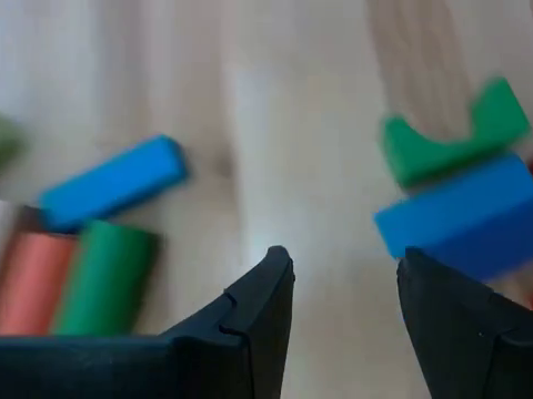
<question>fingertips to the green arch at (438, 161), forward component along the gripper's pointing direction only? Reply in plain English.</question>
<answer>To be level with the green arch at (438, 161), the gripper must still advance 66 millimeters.</answer>
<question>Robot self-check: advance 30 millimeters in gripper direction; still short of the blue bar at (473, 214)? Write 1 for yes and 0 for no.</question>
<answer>1</answer>
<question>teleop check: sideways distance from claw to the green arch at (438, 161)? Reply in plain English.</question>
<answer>Taken left-right from the claw, the green arch at (438, 161) is located 48 millimeters to the right.</answer>
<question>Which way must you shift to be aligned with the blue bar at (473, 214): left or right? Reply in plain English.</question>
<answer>Horizontally, the blue bar at (473, 214) is offset from the gripper to the right.</answer>
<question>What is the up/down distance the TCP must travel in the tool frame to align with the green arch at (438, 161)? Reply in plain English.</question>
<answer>In the wrist view, the vertical jog that puts the tool tip in line with the green arch at (438, 161) is 17 millimeters up.</answer>
